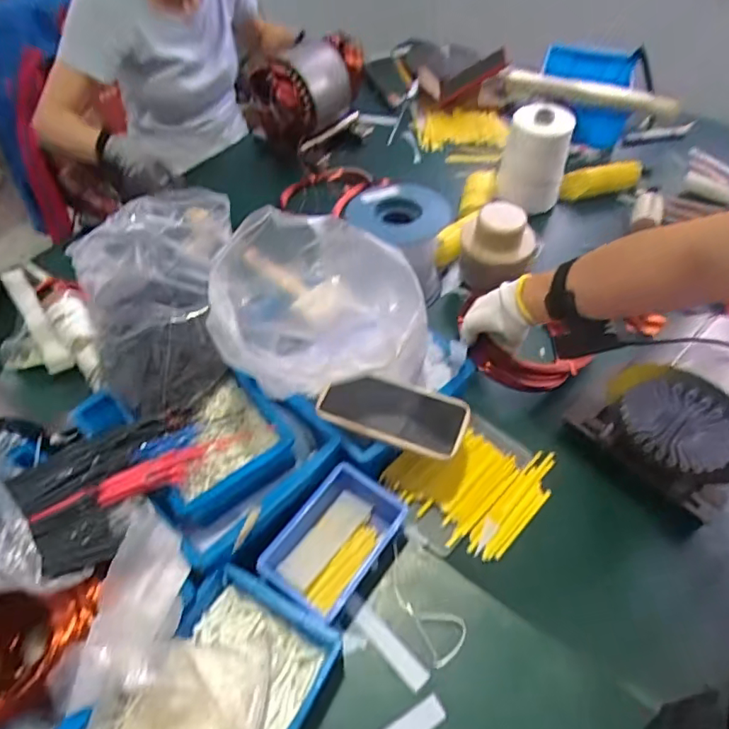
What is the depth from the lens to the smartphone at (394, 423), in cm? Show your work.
Edge pixels: (321, 394), (464, 434)
Actual size parallel to the image plane: about 17.1 cm
Size in the image = sqrt((464 - 321)^2 + (434 - 394)^2) = 148 px
Focal length: about 540 px
Depth = focal length * actual size / size in the image = 540 * 17.1 / 148 = 62.4 cm
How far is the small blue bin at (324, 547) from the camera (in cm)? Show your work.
Edge pixels: (373, 480), (289, 598)
Actual size parallel to the image plane: about 15.6 cm
Size in the image = sqrt((373 - 289)^2 + (598 - 480)^2) = 145 px
Depth = focal length * actual size / size in the image = 540 * 15.6 / 145 = 58.1 cm
